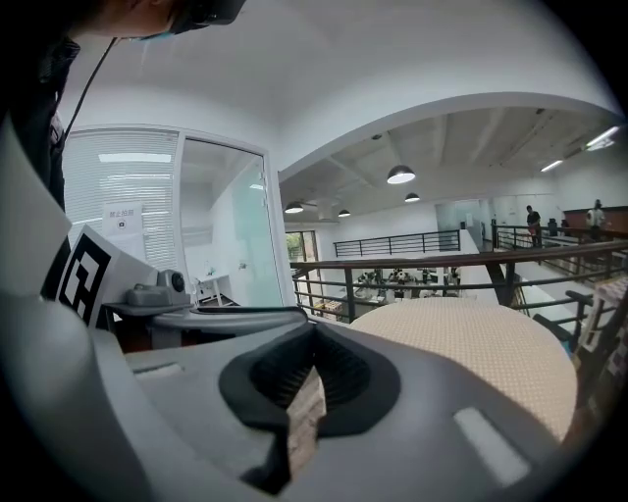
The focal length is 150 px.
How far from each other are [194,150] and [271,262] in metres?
1.61

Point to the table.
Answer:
(471, 343)

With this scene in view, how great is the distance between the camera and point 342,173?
17.003 ft

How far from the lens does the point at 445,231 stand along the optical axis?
5.87 meters

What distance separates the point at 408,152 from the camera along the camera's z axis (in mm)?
4336

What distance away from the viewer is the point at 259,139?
1.67 metres

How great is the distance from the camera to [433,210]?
239.04 inches

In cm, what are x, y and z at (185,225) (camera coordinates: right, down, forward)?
(-121.6, -22.2, 113.0)

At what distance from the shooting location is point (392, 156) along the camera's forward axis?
14.065 feet

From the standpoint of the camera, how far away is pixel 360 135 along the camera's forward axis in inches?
51.10

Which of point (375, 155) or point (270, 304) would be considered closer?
point (270, 304)

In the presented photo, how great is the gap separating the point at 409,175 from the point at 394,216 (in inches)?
213.84

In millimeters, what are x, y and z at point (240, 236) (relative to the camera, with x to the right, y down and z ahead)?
(-866, -149, 1631)

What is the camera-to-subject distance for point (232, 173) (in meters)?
1.50

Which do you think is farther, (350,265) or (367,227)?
(367,227)

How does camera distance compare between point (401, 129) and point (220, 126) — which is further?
point (401, 129)

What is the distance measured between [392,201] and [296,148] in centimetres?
672.1

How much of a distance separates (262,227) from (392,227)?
7.41 meters
